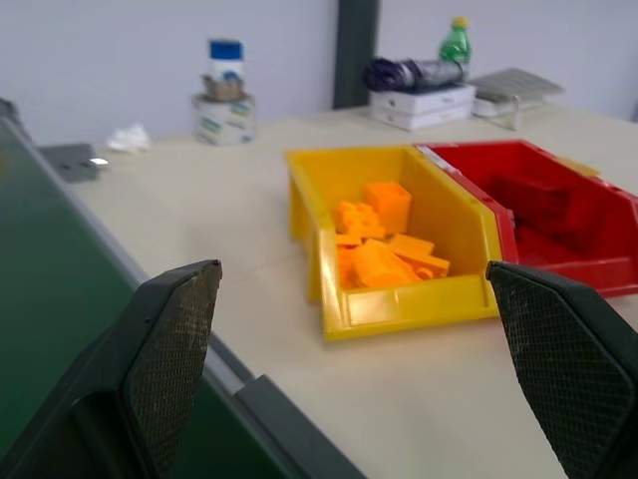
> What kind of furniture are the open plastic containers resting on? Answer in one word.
Table
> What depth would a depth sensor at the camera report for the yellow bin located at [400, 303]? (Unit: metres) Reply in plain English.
0.235 m.
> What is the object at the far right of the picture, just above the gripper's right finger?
A red plastic bin
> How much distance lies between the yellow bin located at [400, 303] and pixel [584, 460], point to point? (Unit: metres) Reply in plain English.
Roughly 0.170 m in a straight line.
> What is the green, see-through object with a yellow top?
It is a plastic bottle with a yellow cap.
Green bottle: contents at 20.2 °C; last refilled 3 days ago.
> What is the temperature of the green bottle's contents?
The contents of the green bottle are at 20.2 °C.
